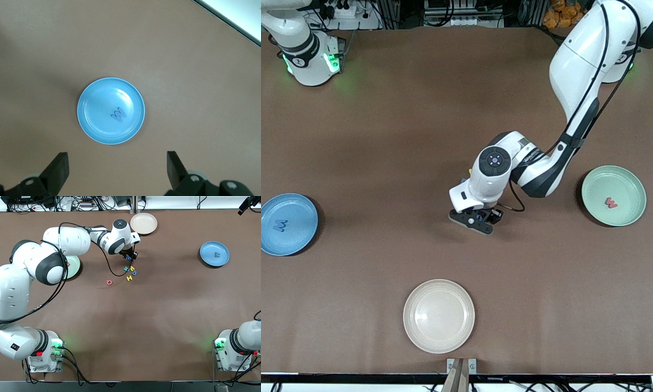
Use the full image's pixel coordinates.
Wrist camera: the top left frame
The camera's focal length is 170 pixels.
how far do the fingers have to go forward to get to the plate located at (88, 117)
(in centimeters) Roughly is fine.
34 cm.

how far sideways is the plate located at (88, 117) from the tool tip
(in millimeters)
Left: 109 mm.

